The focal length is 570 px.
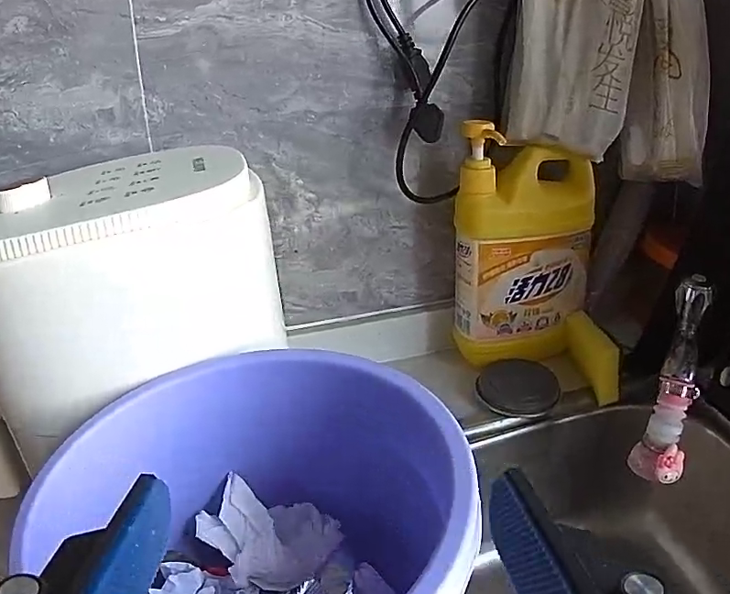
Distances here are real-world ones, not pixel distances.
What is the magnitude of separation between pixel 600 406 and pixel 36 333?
18.75 inches

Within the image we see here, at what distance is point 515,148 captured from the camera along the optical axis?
506 mm

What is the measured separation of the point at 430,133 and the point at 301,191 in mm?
131

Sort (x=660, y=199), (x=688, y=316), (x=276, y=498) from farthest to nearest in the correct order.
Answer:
(x=660, y=199)
(x=688, y=316)
(x=276, y=498)

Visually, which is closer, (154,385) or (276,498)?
(154,385)

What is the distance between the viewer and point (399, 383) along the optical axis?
253 mm

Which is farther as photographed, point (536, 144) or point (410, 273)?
point (410, 273)

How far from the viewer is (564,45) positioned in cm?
44.7

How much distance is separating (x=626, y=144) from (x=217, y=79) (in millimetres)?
393

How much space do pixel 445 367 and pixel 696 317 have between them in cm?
26.1

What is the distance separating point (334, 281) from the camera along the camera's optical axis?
1.850ft

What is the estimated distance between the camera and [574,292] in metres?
0.548

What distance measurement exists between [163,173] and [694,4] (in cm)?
52.0

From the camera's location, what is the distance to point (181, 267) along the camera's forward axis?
279 mm

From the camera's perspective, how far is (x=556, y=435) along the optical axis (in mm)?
496

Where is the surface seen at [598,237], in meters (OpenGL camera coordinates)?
(0.261, 0.068, -0.589)

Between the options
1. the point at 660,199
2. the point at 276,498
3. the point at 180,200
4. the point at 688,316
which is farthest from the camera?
the point at 660,199

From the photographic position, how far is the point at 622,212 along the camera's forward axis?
0.573 metres

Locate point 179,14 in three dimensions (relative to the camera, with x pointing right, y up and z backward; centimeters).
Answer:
(-15.5, 24.6, -42.2)

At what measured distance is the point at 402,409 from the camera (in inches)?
9.88

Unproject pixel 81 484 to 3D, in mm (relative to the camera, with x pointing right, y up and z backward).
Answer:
(-135, -89, -235)

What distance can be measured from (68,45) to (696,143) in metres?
0.598
